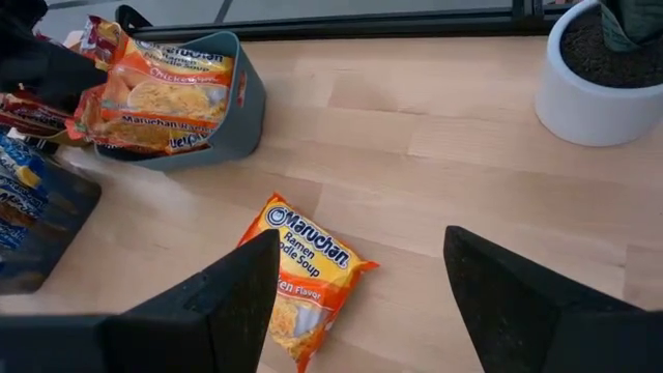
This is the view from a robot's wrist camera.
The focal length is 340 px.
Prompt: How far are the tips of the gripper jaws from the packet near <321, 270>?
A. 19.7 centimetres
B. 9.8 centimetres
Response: A. 19.7 centimetres

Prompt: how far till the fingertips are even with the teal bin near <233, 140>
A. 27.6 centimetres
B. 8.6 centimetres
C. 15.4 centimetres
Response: A. 27.6 centimetres

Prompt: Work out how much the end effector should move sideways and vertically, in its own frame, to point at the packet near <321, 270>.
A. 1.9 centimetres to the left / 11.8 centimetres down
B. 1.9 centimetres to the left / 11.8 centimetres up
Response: A. 1.9 centimetres to the left / 11.8 centimetres down

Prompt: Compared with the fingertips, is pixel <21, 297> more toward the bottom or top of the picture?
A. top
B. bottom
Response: B. bottom

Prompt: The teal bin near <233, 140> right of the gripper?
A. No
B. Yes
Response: A. No

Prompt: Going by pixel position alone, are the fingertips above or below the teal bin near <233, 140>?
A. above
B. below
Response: B. below

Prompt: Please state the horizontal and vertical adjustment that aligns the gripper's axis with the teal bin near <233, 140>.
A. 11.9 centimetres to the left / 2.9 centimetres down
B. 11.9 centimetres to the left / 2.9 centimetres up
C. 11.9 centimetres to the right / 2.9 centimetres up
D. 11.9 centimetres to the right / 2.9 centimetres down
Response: A. 11.9 centimetres to the left / 2.9 centimetres down

